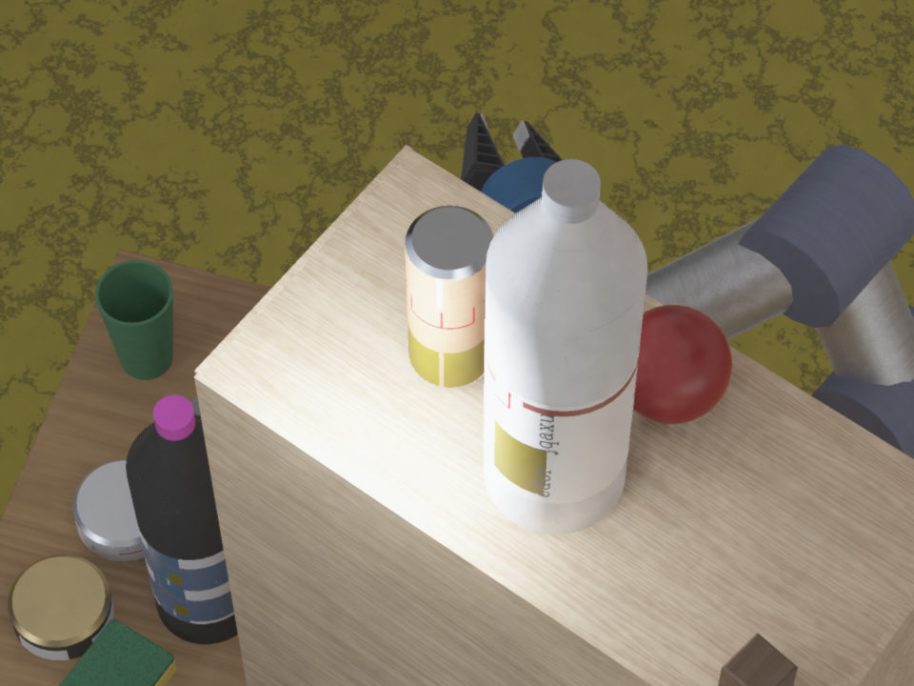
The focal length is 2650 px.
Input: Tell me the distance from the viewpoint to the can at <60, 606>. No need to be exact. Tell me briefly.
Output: It's about 2.2 m away.
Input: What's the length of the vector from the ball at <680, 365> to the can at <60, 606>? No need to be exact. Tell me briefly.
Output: Estimated: 0.8 m.
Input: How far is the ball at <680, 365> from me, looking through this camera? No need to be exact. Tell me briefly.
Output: 1.6 m, roughly.
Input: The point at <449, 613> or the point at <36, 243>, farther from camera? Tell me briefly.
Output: Probably the point at <36, 243>.
